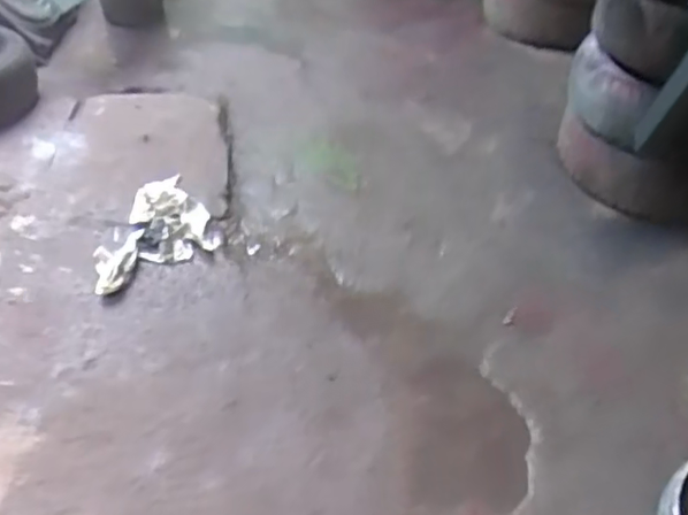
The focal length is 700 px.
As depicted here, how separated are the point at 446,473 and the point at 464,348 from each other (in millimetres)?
333

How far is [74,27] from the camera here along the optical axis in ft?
8.010

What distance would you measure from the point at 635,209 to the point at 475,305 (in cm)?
53.4

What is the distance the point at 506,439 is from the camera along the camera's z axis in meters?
1.493

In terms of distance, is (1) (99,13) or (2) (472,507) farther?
(1) (99,13)

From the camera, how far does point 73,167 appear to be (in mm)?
2014

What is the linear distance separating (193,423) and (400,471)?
43.2 cm

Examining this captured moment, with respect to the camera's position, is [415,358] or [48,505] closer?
[48,505]

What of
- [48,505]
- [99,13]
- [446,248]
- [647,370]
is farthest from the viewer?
[99,13]

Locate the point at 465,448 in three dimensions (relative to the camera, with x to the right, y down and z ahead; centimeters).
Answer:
(25.5, 40.3, 147.9)

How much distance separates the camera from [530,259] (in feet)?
6.064

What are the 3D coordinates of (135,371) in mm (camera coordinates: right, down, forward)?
(-460, 252, 1548)

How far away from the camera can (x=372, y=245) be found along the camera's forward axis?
188.8 cm

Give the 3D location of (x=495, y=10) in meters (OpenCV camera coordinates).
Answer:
(0.592, -0.966, 2.751)

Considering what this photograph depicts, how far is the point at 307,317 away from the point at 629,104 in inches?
40.90

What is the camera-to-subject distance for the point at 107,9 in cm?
253.4

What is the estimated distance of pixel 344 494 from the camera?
1385mm

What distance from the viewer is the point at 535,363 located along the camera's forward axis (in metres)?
1.659

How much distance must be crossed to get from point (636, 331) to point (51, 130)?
5.602ft

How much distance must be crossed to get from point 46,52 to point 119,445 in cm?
178.1

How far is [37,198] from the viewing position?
191.5cm

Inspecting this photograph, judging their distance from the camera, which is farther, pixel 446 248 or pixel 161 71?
pixel 161 71

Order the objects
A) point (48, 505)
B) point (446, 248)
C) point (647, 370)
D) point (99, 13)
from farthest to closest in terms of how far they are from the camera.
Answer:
point (99, 13) > point (446, 248) > point (647, 370) > point (48, 505)
